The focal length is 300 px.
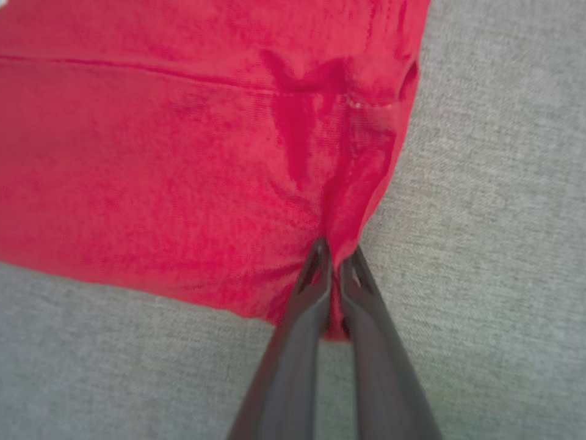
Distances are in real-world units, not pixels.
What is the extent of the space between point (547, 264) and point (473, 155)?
43 millimetres

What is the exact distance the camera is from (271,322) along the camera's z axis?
0.10m

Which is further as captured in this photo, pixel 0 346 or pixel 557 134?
pixel 0 346

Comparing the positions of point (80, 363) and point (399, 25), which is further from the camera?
point (80, 363)

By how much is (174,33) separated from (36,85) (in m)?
0.05

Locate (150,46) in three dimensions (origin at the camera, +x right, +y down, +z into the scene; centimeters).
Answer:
(-4.7, -5.7, 10.1)

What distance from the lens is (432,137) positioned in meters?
0.09

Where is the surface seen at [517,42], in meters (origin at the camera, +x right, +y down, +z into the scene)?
(0.074, -0.059, 0.089)

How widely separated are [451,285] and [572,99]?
7.4cm

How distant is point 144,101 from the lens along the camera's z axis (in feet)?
0.34

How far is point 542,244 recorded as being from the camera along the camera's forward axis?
8.8 cm

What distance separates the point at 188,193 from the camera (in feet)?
0.33

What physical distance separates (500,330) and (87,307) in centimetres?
14.0

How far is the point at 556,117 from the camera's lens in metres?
0.09

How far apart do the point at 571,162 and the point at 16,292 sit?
19.6cm

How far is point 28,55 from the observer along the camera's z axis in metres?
0.11

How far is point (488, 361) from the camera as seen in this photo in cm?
9.1

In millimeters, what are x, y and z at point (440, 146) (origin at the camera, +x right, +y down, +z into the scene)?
(47, -24, 92)

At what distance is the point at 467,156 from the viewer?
9.1 cm

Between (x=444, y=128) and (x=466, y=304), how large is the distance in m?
0.06

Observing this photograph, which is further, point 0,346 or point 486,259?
point 0,346
